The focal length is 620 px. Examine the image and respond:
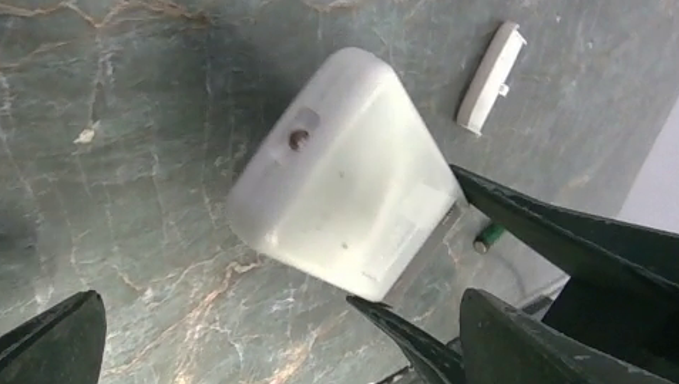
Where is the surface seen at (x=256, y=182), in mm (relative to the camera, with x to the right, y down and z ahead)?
(-19, -2, 141)

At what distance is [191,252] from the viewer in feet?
0.610

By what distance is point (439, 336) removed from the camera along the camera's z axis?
0.421 meters

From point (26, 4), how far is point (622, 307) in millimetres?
218

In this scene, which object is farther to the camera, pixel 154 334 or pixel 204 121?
pixel 154 334

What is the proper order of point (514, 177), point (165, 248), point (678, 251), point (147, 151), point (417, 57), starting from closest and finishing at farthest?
point (147, 151) → point (165, 248) → point (678, 251) → point (417, 57) → point (514, 177)

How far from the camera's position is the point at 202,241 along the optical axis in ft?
0.616

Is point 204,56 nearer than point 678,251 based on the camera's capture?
Yes

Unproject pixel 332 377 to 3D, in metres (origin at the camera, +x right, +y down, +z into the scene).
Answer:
(-0.004, 0.096, 0.313)

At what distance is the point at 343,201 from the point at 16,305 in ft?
0.280

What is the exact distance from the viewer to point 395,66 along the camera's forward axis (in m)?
0.229

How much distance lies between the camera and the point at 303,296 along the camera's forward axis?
0.829 ft

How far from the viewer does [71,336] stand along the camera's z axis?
0.391 ft

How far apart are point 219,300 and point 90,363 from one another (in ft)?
0.260

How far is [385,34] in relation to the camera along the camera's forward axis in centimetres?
21.7

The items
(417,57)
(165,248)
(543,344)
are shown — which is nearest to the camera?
(543,344)

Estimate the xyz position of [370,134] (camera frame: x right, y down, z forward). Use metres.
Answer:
(0.007, -0.014, 0.150)

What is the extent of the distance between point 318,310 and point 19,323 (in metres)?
0.141

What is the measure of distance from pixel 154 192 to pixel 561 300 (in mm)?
173

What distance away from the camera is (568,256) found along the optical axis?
236mm

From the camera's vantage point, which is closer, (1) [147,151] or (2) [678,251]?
(1) [147,151]

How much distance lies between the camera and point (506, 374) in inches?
4.58

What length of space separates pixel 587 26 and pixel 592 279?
19.0 cm
